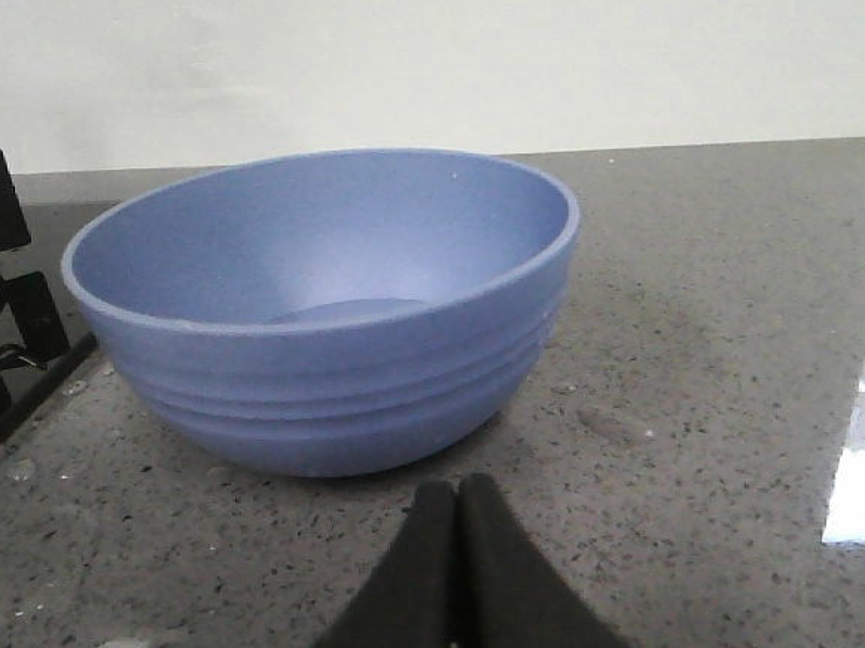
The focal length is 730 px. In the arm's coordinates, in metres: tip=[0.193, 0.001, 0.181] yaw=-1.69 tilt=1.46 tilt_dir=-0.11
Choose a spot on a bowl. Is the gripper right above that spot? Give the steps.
Bowl: at (329, 307)
Going straight down, the gripper lands: below the image
Error right in the image ~ -0.053 m
Error up in the image ~ 0.177 m
Image right, in the arm's axes = (cos(yaw), sin(yaw)) = (cos(-1.69), sin(-1.69)) = (-0.119, -0.993)
Image up, in the arm's axes = (-sin(yaw), cos(yaw)) = (0.993, -0.119)
Move = error right * image right + error up * image up = -0.053 * (-0.119, -0.993) + 0.177 * (0.993, -0.119) = (0.182, 0.032) m
New position = tip + move = (0.193, 0.001) + (0.182, 0.032) = (0.375, 0.033) m
Distance to move = sqrt(0.182**2 + 0.032**2) = 0.185 m
Lined up (within 0.02 m)? 0.185 >= 0.02, so no
